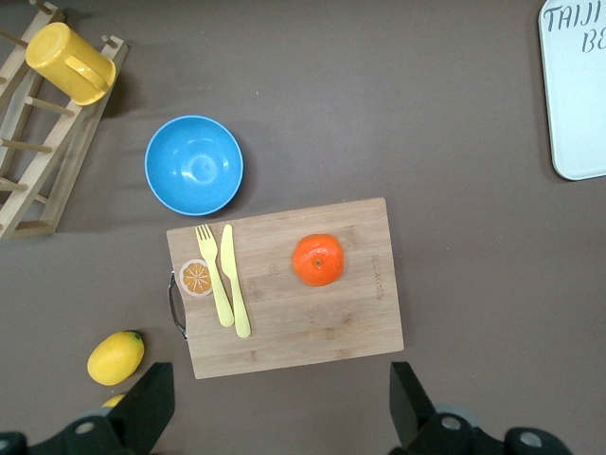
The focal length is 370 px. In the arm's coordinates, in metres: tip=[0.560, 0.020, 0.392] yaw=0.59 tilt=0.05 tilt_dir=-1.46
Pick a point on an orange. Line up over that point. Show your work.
Orange: at (318, 260)
Going straight down, the gripper lands at: (304, 243)
Offset right in the image ~ 0.019 m
Offset up in the image ~ -0.021 m
Image right, in the arm's axes = (cos(yaw), sin(yaw)) = (cos(0.59), sin(0.59)) = (0.831, 0.556)
Image up, in the arm's axes = (-sin(yaw), cos(yaw)) = (-0.556, 0.831)
Move = offset right * image right + offset up * image up = 0.019 * (0.831, 0.556) + (-0.021) * (-0.556, 0.831) = (0.027, -0.007) m
New position = tip + move = (0.560, 0.020) + (0.027, -0.007) = (0.587, 0.013) m
Length of the move = sqrt(0.027**2 + (-0.007)**2) = 0.028 m
Lined up before moving (within 0.02 m)? 0.028 >= 0.02, so no
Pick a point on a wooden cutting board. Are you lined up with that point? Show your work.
Wooden cutting board: at (304, 324)
Going straight down, the gripper lands at: (304, 243)
Offset right in the image ~ -0.005 m
Offset up in the image ~ -0.133 m
Image right, in the arm's axes = (cos(yaw), sin(yaw)) = (cos(0.59), sin(0.59)) = (0.831, 0.556)
Image up, in the arm's axes = (-sin(yaw), cos(yaw)) = (-0.556, 0.831)
Move = offset right * image right + offset up * image up = -0.005 * (0.831, 0.556) + (-0.133) * (-0.556, 0.831) = (0.070, -0.113) m
New position = tip + move = (0.560, 0.020) + (0.070, -0.113) = (0.630, -0.093) m
Length of the move = sqrt(0.070**2 + (-0.113)**2) = 0.133 m
Lined up (within 0.02 m)? 0.133 >= 0.02, so no
